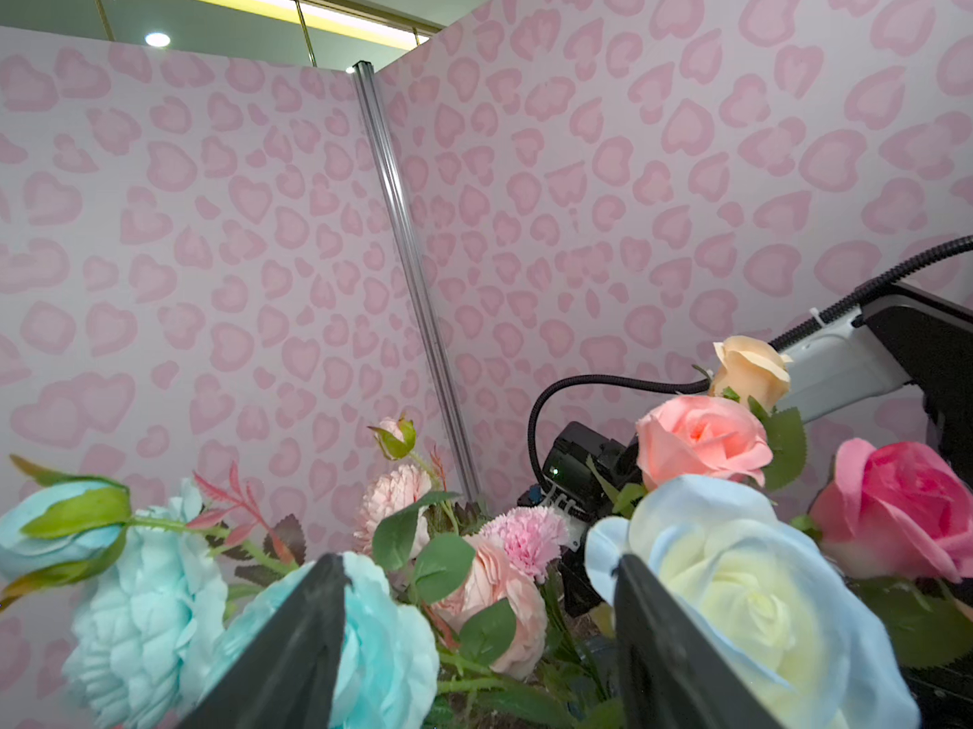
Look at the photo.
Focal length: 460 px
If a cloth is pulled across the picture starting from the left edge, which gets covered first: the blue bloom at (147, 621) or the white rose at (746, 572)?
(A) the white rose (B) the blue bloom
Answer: (B)
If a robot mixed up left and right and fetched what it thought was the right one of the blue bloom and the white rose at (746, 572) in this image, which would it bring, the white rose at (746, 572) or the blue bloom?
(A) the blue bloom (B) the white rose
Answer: (A)
